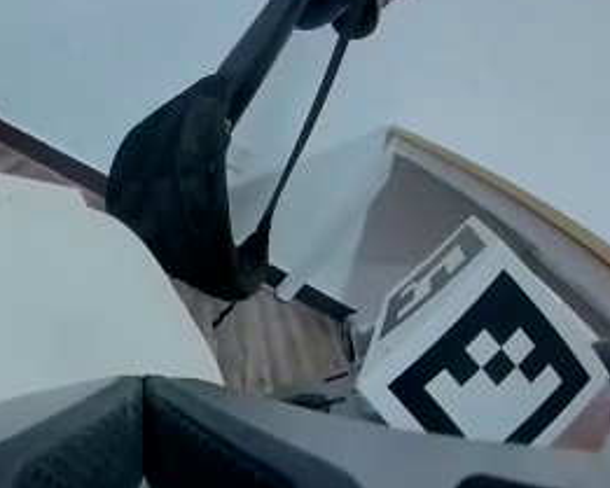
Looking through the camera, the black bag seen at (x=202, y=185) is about 45.2 cm away.
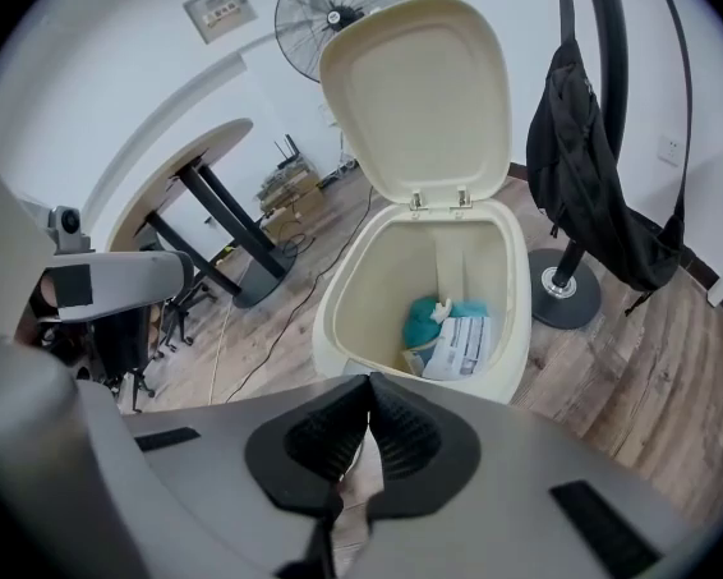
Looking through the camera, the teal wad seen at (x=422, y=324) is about 43.9 cm away.
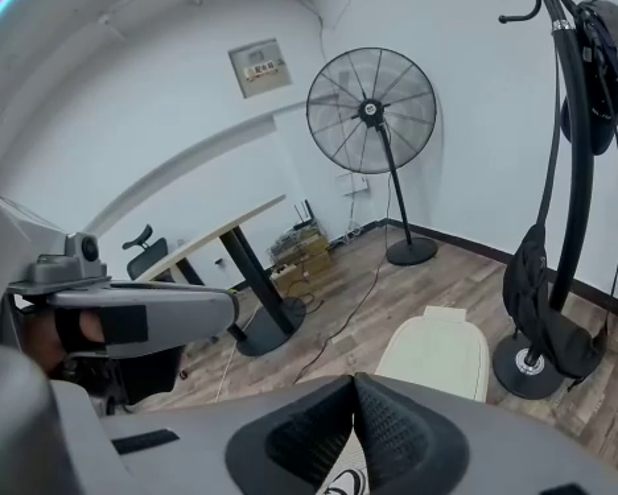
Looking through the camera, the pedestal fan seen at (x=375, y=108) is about 110.4 cm away.
